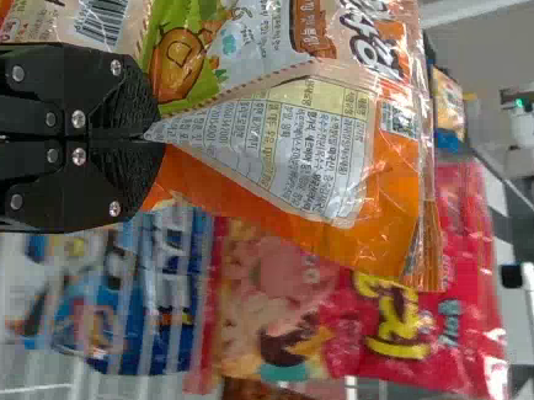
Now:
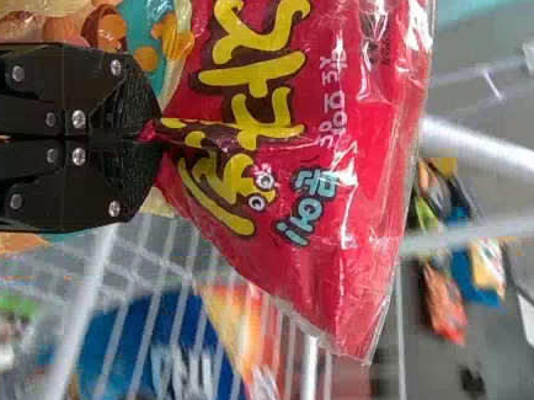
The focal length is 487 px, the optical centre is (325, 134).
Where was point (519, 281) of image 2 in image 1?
[475, 145]
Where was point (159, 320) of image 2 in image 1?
hidden
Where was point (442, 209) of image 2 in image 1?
hidden
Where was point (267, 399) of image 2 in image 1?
hidden
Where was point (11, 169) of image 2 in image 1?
on the gripper
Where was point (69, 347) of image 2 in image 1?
hidden
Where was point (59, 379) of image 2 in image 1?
hidden
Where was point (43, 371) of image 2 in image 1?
hidden
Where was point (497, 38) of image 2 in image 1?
out of view
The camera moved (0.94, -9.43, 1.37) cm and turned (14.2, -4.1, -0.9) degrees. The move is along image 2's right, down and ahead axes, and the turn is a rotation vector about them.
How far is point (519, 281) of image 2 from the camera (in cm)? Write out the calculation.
Same point in image 1: (475, 145)
Lens distortion: small
With the camera's turn undone = (475, 145) rotated by (-14.2, 4.1, 0.9) degrees = (520, 274)
Parallax in y = 274 - 281 = -7 px, too small to triangulate
Estimated depth ≈ 558.9 cm
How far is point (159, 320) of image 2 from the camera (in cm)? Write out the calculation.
Same point in image 1: hidden, so can't triangulate
Estimated depth ≈ 42.3 cm
